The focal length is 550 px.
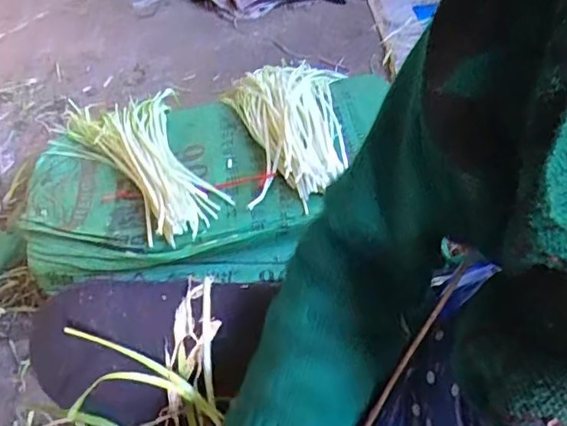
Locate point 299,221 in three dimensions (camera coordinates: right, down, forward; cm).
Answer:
(2.4, 1.3, 80.9)

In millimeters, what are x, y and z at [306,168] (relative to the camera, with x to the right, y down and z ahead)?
(34, -67, 812)

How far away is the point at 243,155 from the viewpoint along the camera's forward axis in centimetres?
91.5

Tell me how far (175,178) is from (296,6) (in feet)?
3.446

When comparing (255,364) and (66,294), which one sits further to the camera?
(66,294)

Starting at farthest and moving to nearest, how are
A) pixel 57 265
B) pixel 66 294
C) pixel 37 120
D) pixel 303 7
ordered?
1. pixel 303 7
2. pixel 37 120
3. pixel 57 265
4. pixel 66 294

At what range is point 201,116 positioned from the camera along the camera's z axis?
100.1 cm

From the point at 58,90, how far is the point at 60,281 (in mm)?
769

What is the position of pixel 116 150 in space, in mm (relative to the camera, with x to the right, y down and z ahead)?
(-272, -102, 893)

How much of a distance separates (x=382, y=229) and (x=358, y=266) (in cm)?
2.7

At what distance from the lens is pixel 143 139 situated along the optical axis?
898 mm

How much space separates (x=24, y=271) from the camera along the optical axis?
945 millimetres

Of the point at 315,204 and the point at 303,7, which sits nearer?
the point at 315,204

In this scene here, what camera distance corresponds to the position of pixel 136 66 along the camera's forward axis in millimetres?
1474

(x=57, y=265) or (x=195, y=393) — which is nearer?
(x=195, y=393)

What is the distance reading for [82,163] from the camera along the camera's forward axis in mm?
916

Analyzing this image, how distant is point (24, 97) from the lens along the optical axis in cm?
134.4

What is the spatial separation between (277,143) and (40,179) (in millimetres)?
395

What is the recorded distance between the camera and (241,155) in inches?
36.12

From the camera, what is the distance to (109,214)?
0.831 meters

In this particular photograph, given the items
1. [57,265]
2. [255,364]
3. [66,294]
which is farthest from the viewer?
[57,265]

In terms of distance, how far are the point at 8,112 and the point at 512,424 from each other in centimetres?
135.0

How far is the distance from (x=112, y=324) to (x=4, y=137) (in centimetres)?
102.9
